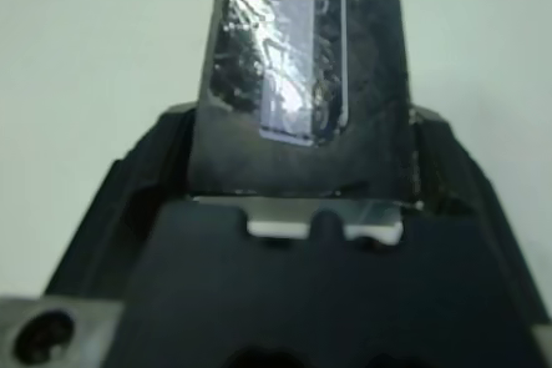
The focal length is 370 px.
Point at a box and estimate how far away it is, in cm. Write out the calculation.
Pixel: (303, 106)
Edges: (209, 37), (403, 44)
Apparent span = √((403 - 209)² + (44 - 37)²) = 194 px
Real span ≈ 5.2 cm
Distance = focal length · real span / apparent span = 370 · 5.2 / 194 = 9.9 cm
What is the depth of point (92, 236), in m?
0.068
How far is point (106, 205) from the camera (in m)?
0.074
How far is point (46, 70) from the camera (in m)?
0.264
